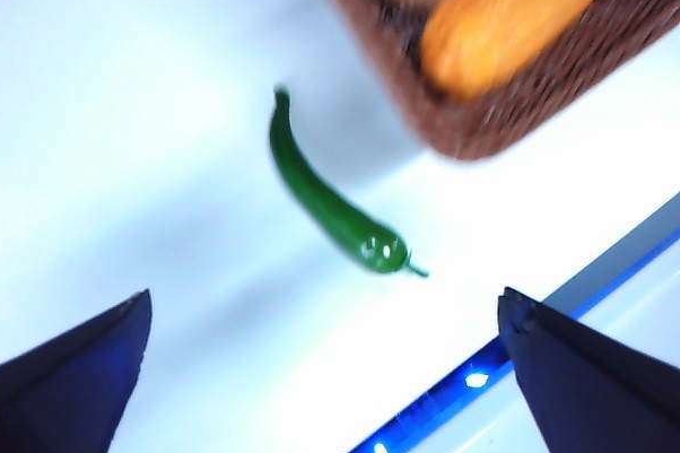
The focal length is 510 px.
(1) Which way should you move, and how far in each direction, so you point directly at the corn @ [517, 11] in centimetres? No need to be exact. Say it as you would aloud.
Solution: Ten centimetres right, seven centimetres up.
(2) Along the line the hand is pointing, how far ahead of the fingertips does the corn @ [517, 11] lie in centimetres? No need to be exact. Say it as you would aloud.
Solution: Seventeen centimetres.
(3) What is the projected distance from the fingertips to the green chili pepper @ [329, 198] along the approach direction in centimetres? No need to be exact. Say it as you would aloud.
Solution: Twenty centimetres.
(4) Gripper aimed at the green chili pepper @ [329, 198], within 2 centimetres? Write 1 for yes and 0 for no.
Solution: 0
